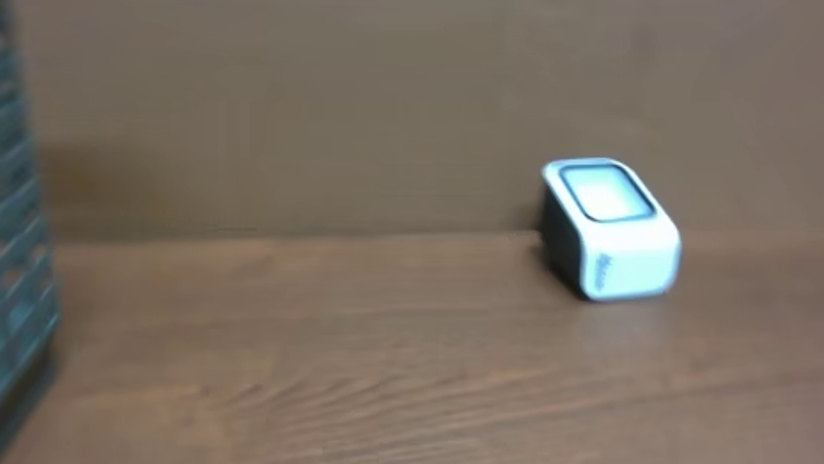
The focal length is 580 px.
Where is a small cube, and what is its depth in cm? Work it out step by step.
Position in the image: (610, 232)
Endpoints: (541, 229), (676, 229)
Span in pixels = 676 - 541 = 135 px
Actual span ~ 11.4 cm
Distance from the camera = focal length * actual span / span in pixels = 580 * 11.4 / 135 = 49.0 cm
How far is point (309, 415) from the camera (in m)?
0.37
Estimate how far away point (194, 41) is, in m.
0.53
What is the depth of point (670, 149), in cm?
60.9
